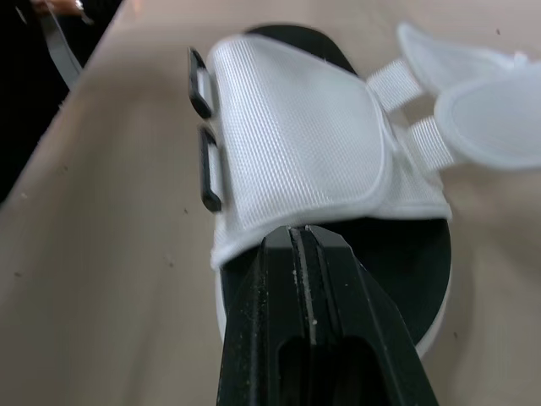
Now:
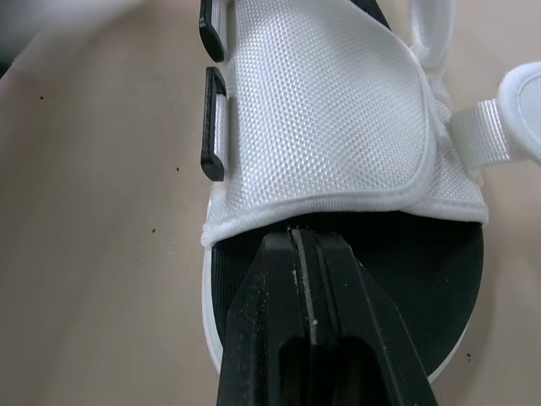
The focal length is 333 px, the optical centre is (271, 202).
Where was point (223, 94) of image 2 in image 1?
[214, 143]
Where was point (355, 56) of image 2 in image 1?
[316, 98]
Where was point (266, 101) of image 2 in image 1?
[250, 143]
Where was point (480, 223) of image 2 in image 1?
[444, 220]
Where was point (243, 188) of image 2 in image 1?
[238, 214]
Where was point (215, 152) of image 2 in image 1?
[212, 190]
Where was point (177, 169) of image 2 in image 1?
[185, 211]
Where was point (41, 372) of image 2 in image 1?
[89, 392]
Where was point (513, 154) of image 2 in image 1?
[455, 157]
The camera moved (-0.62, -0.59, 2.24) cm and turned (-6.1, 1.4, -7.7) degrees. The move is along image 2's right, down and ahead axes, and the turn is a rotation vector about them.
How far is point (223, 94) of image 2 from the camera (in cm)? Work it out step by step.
Same point in image 1: (214, 143)
Lens distortion: small
Corrected for the turn = (214, 143) rotated by (6.1, -1.4, 7.7) degrees = (215, 97)
Parallax in x = 215 - 223 = -8 px, too small to triangulate
Depth by eye ~ 10.0 cm
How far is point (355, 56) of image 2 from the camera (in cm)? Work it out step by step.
Same point in image 1: (316, 98)
Lens distortion: small
Corrected for the turn = (316, 98) rotated by (6.1, -1.4, 7.7) degrees = (326, 65)
Parallax in x = 326 - 355 = -29 px
Pixels from centre = 326 - 271 = 55 px
Depth = (focal length * move right - pixels from centre * move ahead) / parallax = (333 * (-0.62) - 55 * 2.24) / (-29) = (-206.46 - 123.2) / (-29) = -329.66 / (-29) = 11.4 cm
